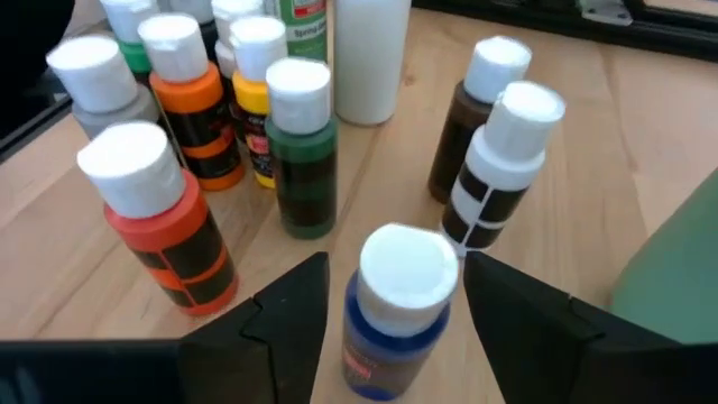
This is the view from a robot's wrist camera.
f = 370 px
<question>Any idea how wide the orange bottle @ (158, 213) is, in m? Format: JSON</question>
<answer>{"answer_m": 0.032}</answer>
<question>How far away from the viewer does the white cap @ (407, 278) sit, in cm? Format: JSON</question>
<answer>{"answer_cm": 9.5}</answer>
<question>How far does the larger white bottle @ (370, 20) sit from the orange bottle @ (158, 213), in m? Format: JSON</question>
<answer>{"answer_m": 0.167}</answer>
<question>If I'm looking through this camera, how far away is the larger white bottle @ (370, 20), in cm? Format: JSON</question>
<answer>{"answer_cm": 22.1}</answer>
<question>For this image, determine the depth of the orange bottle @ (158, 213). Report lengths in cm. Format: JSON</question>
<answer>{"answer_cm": 12.8}</answer>
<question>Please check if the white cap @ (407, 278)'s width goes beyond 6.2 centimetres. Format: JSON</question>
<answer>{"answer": false}</answer>
